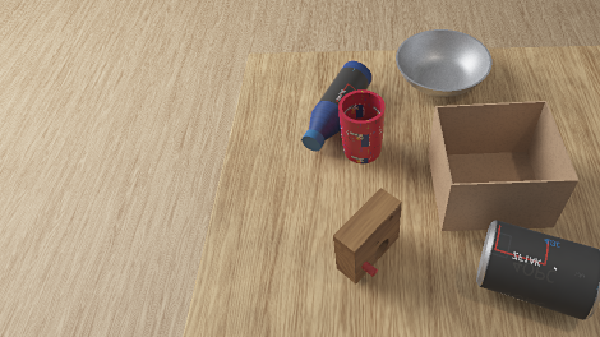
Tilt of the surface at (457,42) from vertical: 30°
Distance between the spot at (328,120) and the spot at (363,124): 8 centimetres
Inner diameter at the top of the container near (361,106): 5 centimetres
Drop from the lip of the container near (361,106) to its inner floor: 8 centimetres
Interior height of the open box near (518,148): 9 centimetres
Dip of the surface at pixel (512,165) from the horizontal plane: 0°
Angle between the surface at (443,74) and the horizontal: 0°
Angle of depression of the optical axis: 52°
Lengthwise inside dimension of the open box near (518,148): 13 centimetres
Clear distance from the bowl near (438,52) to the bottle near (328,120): 4 centimetres
